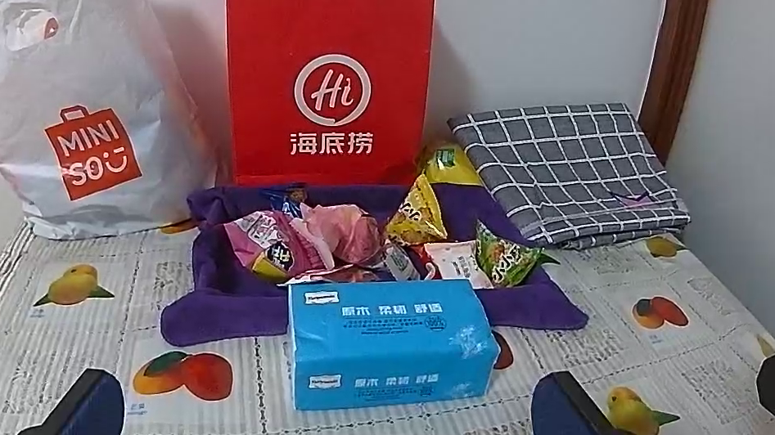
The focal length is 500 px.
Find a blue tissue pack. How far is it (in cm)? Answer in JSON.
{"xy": [370, 342], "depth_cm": 35.2}
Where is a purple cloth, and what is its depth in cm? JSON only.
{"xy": [229, 305], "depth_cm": 41.7}
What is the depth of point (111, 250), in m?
0.530
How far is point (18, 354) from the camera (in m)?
0.387
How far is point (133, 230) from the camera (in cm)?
56.4
